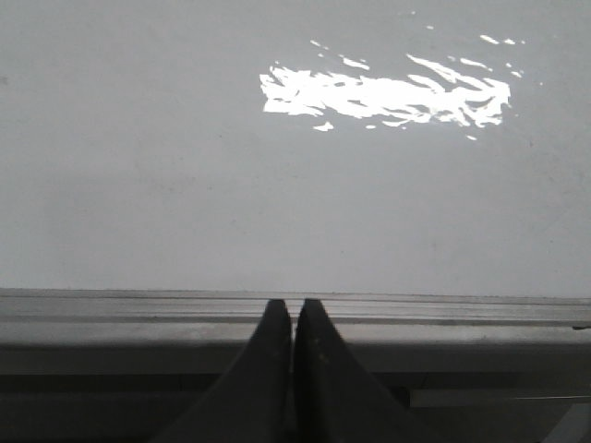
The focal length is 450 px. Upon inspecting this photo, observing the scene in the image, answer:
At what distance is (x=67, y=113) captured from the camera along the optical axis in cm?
18.3

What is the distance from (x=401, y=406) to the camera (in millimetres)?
71

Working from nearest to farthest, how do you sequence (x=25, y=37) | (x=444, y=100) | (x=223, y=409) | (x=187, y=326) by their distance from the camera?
(x=223, y=409) < (x=187, y=326) < (x=25, y=37) < (x=444, y=100)

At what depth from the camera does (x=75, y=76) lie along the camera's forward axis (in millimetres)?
186

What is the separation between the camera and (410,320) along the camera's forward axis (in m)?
0.180

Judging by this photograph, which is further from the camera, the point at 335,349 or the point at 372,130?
the point at 372,130

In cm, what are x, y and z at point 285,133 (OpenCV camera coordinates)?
(-0.4, -3.1, 19.9)

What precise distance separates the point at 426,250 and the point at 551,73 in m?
0.109

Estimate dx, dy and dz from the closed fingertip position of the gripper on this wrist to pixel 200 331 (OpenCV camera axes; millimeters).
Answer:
(-33, 12, 45)

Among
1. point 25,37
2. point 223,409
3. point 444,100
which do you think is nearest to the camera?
point 223,409

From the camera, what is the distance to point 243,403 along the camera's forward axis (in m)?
0.070

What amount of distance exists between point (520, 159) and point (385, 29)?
0.087m

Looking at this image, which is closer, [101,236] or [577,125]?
[101,236]

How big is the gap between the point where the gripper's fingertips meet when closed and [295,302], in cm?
6.1

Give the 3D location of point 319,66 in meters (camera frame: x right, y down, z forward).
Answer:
(0.011, -0.062, 0.208)

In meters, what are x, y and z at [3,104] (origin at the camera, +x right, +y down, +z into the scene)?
(-0.114, -0.038, 0.178)

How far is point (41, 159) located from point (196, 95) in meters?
0.065

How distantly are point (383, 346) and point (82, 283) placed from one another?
0.114 meters

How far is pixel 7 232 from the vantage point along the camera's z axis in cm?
16.9

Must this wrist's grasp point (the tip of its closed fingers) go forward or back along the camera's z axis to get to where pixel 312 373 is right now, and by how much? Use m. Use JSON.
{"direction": "back", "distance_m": 0.034}

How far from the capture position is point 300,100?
0.203 metres

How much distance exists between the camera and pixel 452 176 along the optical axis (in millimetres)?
208

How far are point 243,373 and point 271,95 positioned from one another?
0.145 m

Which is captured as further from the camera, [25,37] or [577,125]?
[577,125]

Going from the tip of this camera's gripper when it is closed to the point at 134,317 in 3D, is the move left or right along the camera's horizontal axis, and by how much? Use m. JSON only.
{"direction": "left", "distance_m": 0.056}

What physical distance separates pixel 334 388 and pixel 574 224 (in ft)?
0.601

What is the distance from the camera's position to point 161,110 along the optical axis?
0.623 ft
